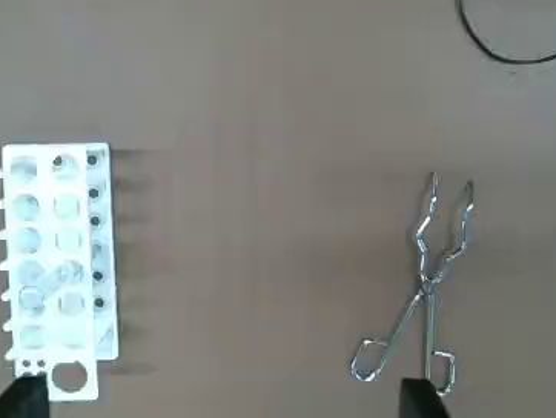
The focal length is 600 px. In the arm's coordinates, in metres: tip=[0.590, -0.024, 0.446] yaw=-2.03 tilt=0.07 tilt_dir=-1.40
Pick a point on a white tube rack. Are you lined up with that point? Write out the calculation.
White tube rack: at (60, 249)
Where the gripper would land: (236, 204)
Error right in the image: about -0.149 m
Error up in the image: about -0.028 m
Image right, in the arm's axes = (cos(yaw), sin(yaw)) = (cos(-2.03), sin(-2.03)) = (-0.443, -0.896)
Image up, in the arm's axes = (-sin(yaw), cos(yaw)) = (0.896, -0.443)
Move = error right * image right + error up * image up = -0.149 * (-0.443, -0.896) + (-0.028) * (0.896, -0.443) = (0.041, 0.146) m
Target = tip + move = (0.590, -0.024) + (0.041, 0.146) = (0.631, 0.122) m
Length of the move = sqrt(0.041^2 + 0.146^2) = 0.152 m
Lined up (within 0.02 m)? 0.152 >= 0.02, so no
